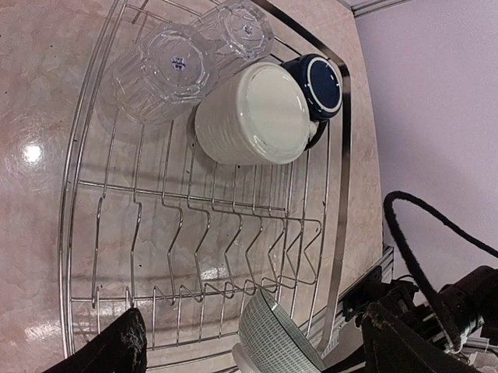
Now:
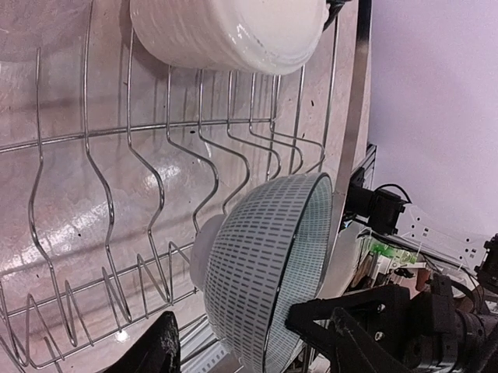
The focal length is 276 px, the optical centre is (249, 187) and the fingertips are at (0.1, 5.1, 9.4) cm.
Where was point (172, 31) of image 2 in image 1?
[220, 138]
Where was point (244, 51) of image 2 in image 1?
[257, 149]
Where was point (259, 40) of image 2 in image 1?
[265, 143]
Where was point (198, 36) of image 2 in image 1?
[234, 141]
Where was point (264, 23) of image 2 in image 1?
[268, 134]
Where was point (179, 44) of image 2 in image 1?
[224, 146]
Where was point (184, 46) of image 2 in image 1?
[226, 147]
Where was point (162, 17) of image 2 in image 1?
[214, 129]
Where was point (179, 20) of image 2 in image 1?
[224, 131]
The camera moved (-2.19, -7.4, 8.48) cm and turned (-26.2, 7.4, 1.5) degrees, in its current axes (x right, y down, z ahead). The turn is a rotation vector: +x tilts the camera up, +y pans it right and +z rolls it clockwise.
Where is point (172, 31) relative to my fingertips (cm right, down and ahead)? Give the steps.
In image 1: (220, 138)
Lens distortion: too large to triangulate
Depth by eye ≈ 11.9 cm
Right of the camera ≈ -3.9 cm
Down from the camera ≈ -7.8 cm
From the fingertips = (right, down, depth) − fingertips = (-3.9, -7.8, 11.9) − (0.1, 5.1, 9.4) = (-4.0, -12.9, 2.5) cm
Between the fingers? no
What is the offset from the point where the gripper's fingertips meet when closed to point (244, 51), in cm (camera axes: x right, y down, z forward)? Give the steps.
In image 1: (257, 149)
Lens distortion: too large to triangulate
Depth by eye ≈ 11.1 cm
Right of the camera ≈ -0.2 cm
Down from the camera ≈ -6.0 cm
From the fingertips = (right, down, depth) − fingertips = (-0.2, -6.0, 11.1) − (0.1, 5.1, 9.4) = (-0.3, -11.1, 1.7) cm
Between the fingers? no
